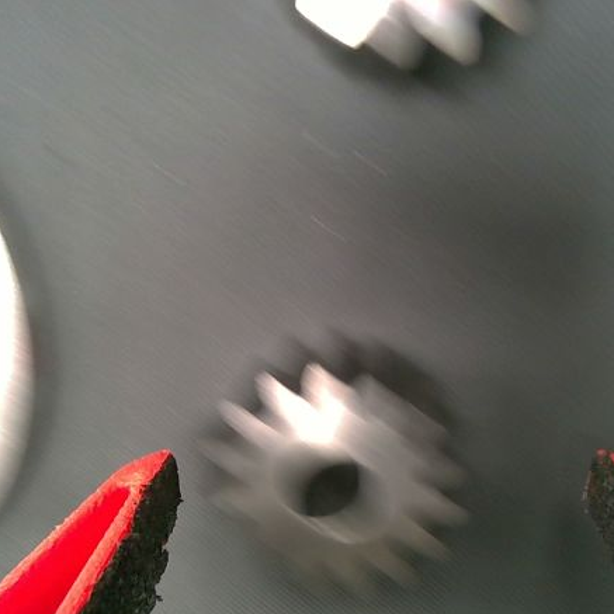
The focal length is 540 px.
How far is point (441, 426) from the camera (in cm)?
11.3
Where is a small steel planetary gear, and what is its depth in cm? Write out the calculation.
Location: (350, 444)
Endpoints: (263, 409), (436, 557)
Apparent size = sqrt((436 - 263)^2 + (557 - 409)^2) = 228 px
True size ≈ 5.2 cm
Depth = focal length * true size / apparent size = 540 * 5.2 / 228 = 12.3 cm
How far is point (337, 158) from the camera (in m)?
0.10
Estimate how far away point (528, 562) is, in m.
0.12
